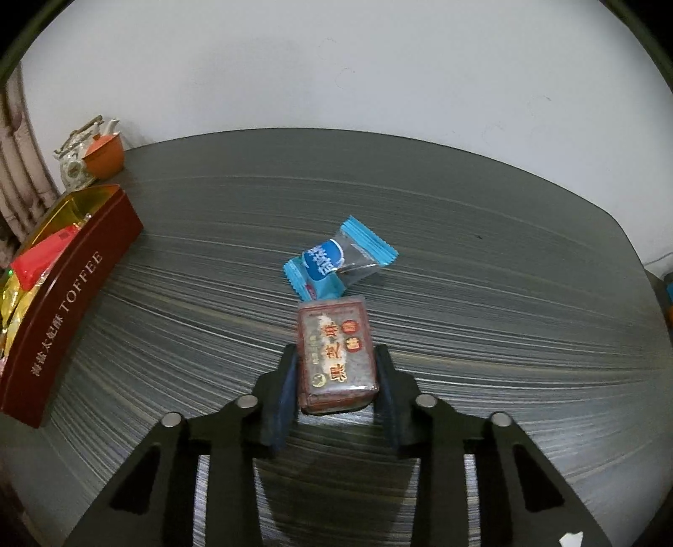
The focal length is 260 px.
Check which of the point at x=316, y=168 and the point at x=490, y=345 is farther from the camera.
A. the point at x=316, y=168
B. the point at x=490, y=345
A
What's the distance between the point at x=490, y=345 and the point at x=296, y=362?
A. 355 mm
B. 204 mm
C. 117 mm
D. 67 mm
C
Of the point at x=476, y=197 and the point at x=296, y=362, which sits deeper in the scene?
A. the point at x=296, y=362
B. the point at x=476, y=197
B
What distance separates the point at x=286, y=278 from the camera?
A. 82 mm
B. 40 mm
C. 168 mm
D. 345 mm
C
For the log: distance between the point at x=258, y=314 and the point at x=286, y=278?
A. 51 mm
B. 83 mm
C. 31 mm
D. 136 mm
C
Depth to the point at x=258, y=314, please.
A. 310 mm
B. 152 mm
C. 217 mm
B
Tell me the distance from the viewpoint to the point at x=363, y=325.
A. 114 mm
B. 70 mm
A
